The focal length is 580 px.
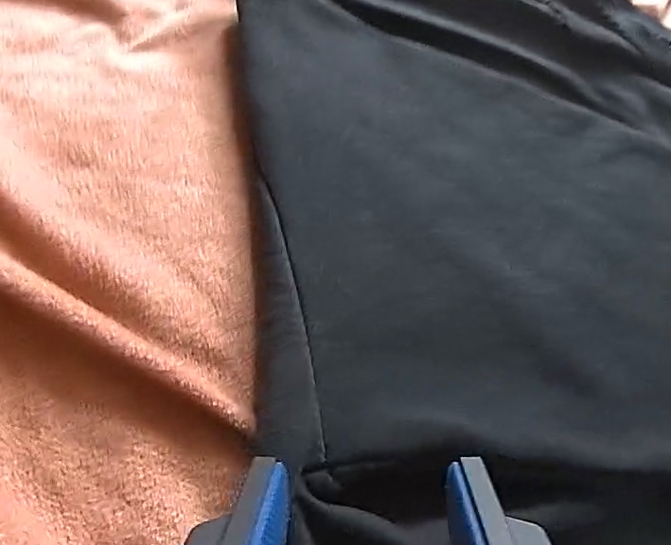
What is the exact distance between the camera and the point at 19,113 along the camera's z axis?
197 mm

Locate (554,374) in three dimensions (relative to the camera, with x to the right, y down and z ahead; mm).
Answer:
(71, 32, 180)

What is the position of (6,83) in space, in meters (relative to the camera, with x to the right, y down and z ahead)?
(-0.134, -0.080, 0.204)

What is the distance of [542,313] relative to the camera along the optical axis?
0.19 m

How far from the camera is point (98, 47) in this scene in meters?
0.23

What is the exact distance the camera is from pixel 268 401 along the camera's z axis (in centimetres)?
15.0

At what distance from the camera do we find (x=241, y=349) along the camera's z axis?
0.544 ft

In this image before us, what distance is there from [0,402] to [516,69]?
0.905ft

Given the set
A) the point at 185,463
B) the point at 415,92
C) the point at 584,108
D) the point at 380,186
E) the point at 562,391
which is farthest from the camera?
the point at 584,108

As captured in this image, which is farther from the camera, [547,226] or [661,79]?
[661,79]

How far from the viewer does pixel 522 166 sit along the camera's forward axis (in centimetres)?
24.0

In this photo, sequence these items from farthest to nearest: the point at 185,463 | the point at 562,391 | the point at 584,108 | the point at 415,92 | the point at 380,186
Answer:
the point at 584,108
the point at 415,92
the point at 380,186
the point at 562,391
the point at 185,463

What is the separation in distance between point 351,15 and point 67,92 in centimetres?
13.9

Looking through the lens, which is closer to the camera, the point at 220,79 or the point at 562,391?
the point at 562,391

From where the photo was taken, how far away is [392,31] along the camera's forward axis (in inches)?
10.98

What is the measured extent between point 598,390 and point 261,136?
5.79 inches

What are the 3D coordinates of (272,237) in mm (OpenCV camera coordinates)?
(-20, -11, 181)

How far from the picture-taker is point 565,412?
0.564 feet

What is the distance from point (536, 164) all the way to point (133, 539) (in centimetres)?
21.2

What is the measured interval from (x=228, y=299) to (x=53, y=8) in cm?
18.3

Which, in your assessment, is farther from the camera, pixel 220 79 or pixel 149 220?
pixel 220 79

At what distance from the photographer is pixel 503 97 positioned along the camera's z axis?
267mm

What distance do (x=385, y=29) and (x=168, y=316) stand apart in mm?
191
